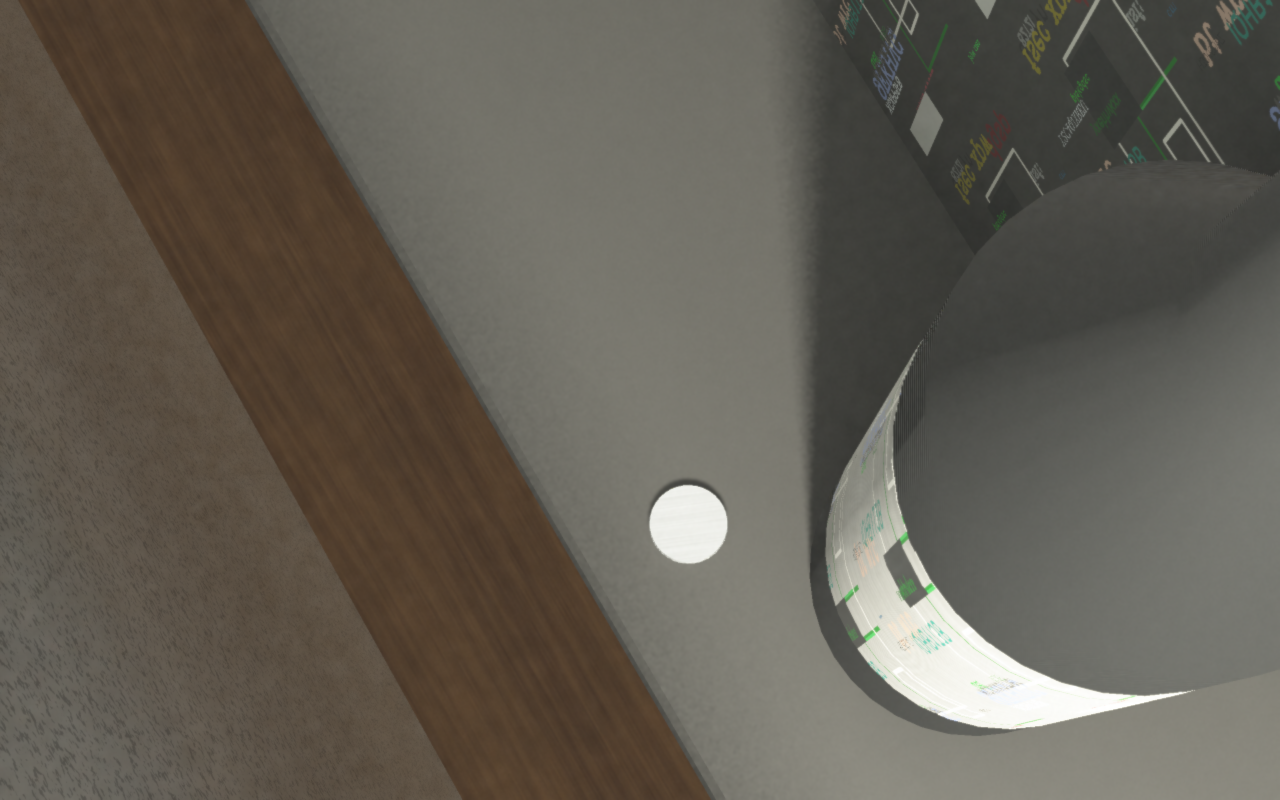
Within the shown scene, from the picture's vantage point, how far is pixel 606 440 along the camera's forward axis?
1.509 ft

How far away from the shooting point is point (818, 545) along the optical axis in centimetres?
43.4

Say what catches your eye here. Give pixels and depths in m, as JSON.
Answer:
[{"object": "coin", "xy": [688, 524], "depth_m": 0.453}]

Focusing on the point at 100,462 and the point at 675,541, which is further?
the point at 100,462

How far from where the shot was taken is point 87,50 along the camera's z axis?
1.234 m

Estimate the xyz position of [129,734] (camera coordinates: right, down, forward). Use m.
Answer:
(-0.109, 0.071, 0.404)

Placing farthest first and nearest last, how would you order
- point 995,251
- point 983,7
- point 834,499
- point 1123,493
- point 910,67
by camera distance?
point 910,67
point 834,499
point 983,7
point 995,251
point 1123,493

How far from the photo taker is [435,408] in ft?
3.882

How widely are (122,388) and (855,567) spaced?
0.400 metres

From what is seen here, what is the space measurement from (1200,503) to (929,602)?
0.286 feet

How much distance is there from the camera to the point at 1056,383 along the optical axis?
0.797 ft

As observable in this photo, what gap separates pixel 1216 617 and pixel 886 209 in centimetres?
23.6

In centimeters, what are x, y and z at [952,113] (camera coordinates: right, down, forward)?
(7.1, -6.5, 43.2)

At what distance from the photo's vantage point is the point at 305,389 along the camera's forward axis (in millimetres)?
1186

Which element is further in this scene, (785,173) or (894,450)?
(785,173)

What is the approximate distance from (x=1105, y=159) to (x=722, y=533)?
0.447 feet

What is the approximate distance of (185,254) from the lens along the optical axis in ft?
3.952

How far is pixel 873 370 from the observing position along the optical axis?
46.4cm
